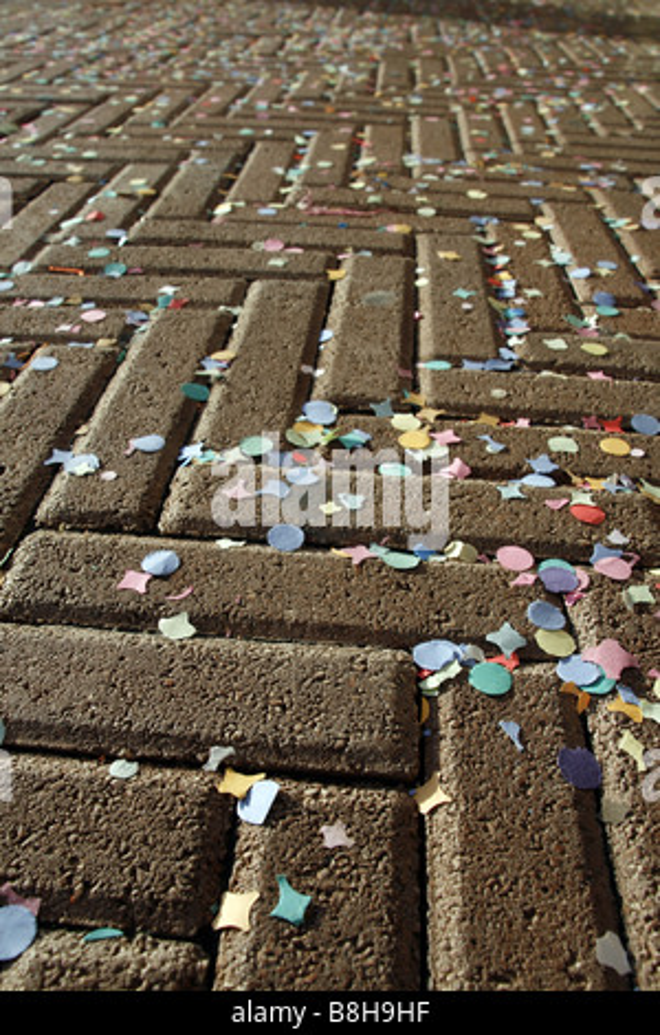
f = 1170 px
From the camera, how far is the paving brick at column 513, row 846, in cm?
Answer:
41.3 centimetres
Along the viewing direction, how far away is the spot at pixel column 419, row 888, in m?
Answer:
0.407 metres
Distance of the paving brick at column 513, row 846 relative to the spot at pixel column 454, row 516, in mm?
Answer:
173 millimetres
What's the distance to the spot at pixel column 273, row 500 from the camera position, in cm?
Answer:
54.5 centimetres
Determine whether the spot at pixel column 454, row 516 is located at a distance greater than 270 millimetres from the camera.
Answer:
yes
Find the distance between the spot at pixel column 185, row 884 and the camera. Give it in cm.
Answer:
40.2 centimetres
